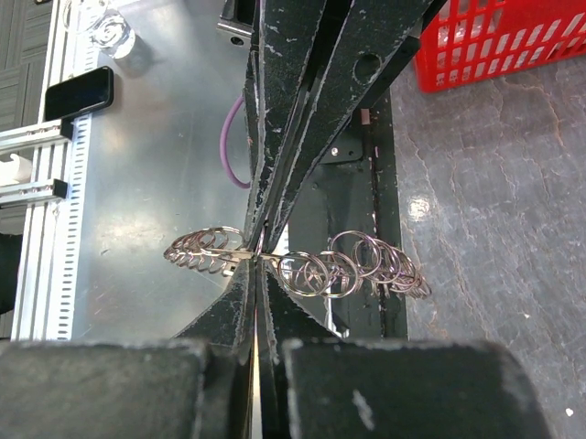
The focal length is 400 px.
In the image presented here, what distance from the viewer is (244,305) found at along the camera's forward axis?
97 millimetres

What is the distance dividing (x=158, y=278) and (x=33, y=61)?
195.5cm

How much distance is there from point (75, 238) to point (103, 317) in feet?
0.47

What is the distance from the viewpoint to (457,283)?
0.47 meters

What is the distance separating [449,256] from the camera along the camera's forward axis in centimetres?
48.0

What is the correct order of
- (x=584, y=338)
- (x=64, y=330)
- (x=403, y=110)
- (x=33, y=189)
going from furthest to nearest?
(x=33, y=189)
(x=64, y=330)
(x=403, y=110)
(x=584, y=338)

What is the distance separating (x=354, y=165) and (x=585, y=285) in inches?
11.12

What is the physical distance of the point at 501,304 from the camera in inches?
17.97

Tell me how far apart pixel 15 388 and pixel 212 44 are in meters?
0.68

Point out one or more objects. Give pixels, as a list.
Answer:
- ringed band (323, 271)

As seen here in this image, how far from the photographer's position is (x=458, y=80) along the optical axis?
0.49 m

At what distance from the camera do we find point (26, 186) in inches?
24.98

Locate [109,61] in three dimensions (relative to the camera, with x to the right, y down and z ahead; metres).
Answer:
(-0.328, -0.283, 0.678)

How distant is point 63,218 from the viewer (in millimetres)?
634

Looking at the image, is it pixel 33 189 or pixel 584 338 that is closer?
pixel 584 338

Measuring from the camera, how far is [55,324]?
596 millimetres

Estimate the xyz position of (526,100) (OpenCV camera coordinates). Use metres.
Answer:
(0.279, -0.143, 0.493)

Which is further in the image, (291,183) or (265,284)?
(291,183)
